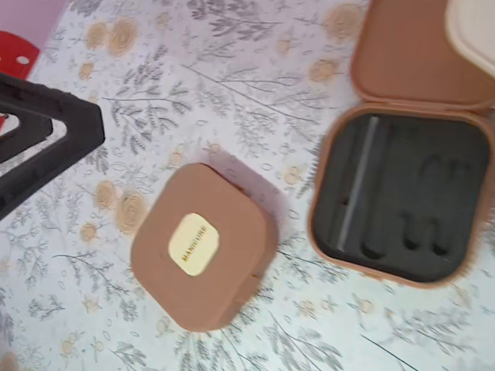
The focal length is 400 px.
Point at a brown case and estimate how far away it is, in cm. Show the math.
Location: (203, 299)
Endpoints: (160, 304), (244, 193)
Apparent span = sqrt((244 - 160)**2 + (304 - 193)**2) = 139 px
Physical span ~ 10.5 cm
Depth = focal length * physical span / apparent span = 400 * 10.5 / 139 = 30.2 cm
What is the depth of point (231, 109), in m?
0.35
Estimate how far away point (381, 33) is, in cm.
30.3
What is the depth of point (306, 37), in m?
0.33
